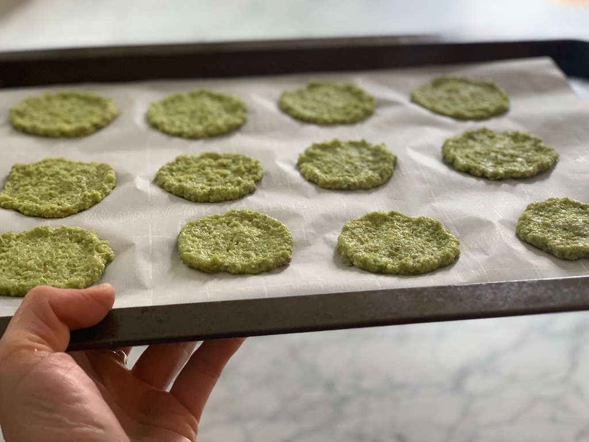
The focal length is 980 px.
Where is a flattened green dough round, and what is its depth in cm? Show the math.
Pixel: (397, 243)
Endpoints: (338, 241), (459, 247)
Size in the image = √((459 - 338)² + (247 - 241)²) = 121 px
Physical size ≈ 7.3 cm
Distance from the camera = focal length × physical size / size in the image = 980 × 7.3 / 121 = 59.1 cm
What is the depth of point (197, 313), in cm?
51.6
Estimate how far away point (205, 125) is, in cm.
70.4
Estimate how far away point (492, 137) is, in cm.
69.1
